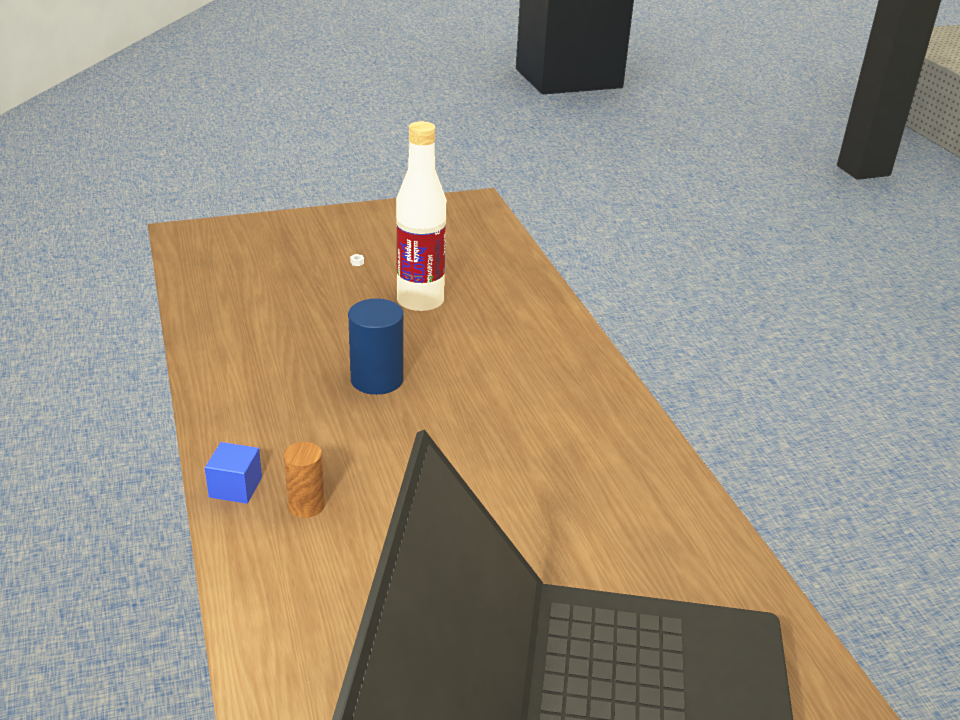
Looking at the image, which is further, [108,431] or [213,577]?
[108,431]

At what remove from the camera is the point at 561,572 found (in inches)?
36.95

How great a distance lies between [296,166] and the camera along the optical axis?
3339 millimetres

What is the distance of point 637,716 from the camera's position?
0.80m

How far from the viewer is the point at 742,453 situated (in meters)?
2.22

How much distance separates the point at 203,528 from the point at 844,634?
50.51 inches

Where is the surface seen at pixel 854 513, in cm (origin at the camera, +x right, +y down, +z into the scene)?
(75.4, 30.9, 208.1)

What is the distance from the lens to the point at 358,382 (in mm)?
1146

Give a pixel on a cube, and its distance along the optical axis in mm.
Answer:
(233, 472), 975 mm

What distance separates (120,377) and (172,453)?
1.043 feet

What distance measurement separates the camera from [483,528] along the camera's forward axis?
853 millimetres

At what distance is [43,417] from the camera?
7.312 feet

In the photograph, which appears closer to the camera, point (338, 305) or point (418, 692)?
point (418, 692)

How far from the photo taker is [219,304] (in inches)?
50.79

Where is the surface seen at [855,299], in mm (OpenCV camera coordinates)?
(1011, -163, 2784)

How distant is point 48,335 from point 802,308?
1908mm

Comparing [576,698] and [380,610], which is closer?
[380,610]

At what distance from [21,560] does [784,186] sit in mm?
2528
